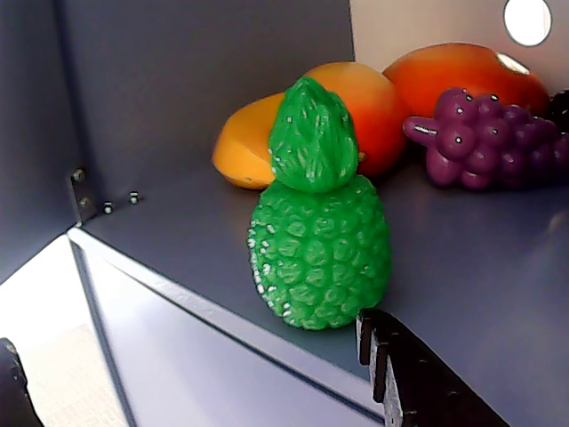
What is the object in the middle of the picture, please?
A green toy pineapple.
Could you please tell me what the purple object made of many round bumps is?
It is a toy bunch of grapes.
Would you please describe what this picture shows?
Several colorful toy fruits sit on a gray-blue surface, with dark gripper fingers visible at the bottom edge.
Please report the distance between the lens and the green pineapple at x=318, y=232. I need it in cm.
The range from the camera to the green pineapple at x=318, y=232 is 15.2 cm.
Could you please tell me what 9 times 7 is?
Sixty-three.
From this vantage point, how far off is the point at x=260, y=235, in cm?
The camera is separated from the point at x=260, y=235 by 16.3 cm.
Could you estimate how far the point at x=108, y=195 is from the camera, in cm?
The distance between the lens and the point at x=108, y=195 is 31.9 cm.
